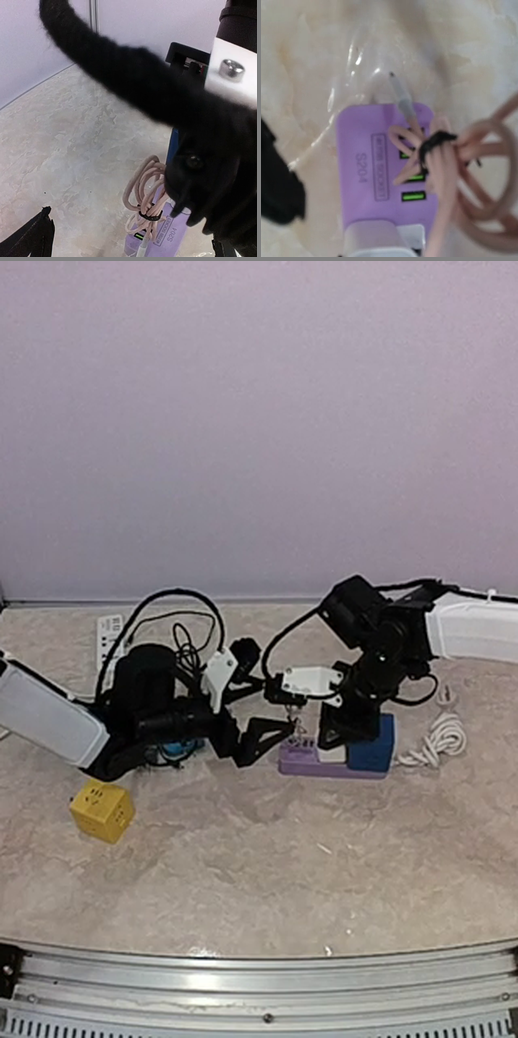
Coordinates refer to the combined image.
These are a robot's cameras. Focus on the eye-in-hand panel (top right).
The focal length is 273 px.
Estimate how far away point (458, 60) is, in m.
0.161
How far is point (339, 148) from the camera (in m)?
0.128
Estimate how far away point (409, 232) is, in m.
0.133
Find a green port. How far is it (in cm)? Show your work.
Position in the image: (412, 196)
Opposite edges: (401, 197), (425, 195)
Apparent size = sqrt((425 - 401)^2 + (197 - 195)^2) = 24 px
Real size: about 1.2 cm
Depth = focal length * real size / apparent size = 273 * 1.2 / 24 = 13.6 cm
